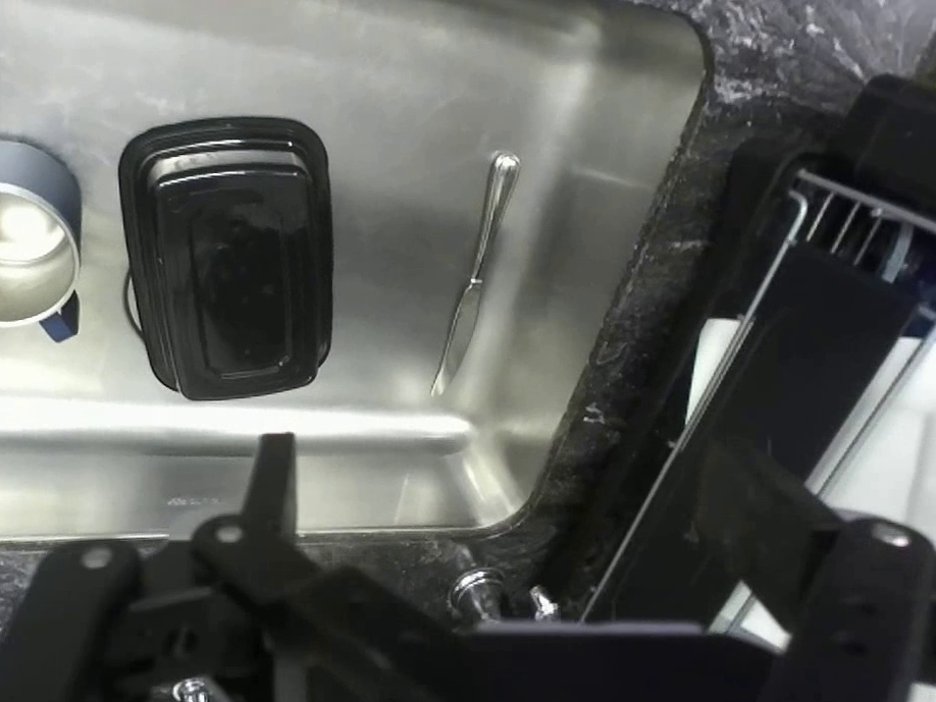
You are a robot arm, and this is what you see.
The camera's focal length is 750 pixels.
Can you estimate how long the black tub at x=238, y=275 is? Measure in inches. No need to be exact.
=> 8 inches
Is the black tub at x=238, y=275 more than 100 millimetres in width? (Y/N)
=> Y
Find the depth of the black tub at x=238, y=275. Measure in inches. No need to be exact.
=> 21 inches
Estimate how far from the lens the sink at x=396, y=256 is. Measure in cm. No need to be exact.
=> 60 centimetres
